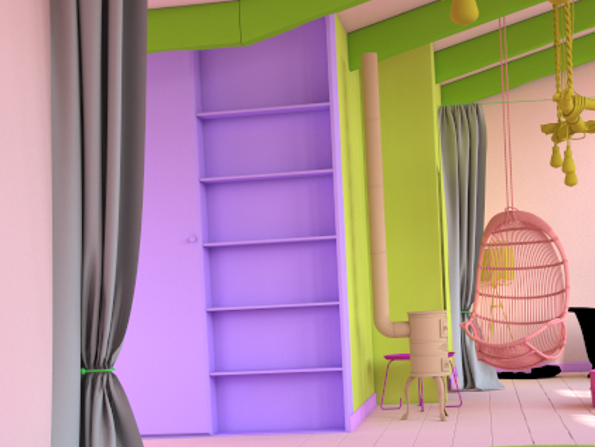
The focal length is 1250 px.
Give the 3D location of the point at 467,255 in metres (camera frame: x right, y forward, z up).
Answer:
(1.65, 12.33, -0.32)

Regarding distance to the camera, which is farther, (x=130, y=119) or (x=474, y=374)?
(x=474, y=374)

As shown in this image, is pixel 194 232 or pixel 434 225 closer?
pixel 194 232

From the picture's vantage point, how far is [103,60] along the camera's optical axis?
467 cm

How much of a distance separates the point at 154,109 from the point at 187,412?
2.21 m

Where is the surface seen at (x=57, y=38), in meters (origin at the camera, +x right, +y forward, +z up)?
(-0.87, 4.57, 0.66)

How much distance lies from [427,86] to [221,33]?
3232 millimetres

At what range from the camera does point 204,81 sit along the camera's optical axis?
940cm

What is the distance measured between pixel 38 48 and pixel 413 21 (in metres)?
6.12

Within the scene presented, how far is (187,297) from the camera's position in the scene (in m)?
9.07

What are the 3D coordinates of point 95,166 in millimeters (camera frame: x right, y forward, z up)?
(-723, 4485, 204)

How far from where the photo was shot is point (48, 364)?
4.30 metres

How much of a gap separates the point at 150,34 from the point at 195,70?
90cm

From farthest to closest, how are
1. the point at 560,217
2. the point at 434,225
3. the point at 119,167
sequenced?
the point at 560,217 > the point at 434,225 > the point at 119,167

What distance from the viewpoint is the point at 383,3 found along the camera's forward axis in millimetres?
9700

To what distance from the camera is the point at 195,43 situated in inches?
329

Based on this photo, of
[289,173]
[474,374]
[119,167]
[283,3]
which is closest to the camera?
[119,167]

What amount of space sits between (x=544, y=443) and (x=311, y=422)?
78.0 inches

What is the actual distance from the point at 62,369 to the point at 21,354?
1.02ft

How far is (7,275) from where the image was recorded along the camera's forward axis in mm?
3980

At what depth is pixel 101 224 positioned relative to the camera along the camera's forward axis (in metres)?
4.49

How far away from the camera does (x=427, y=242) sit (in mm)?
11050

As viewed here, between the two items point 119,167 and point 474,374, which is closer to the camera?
point 119,167
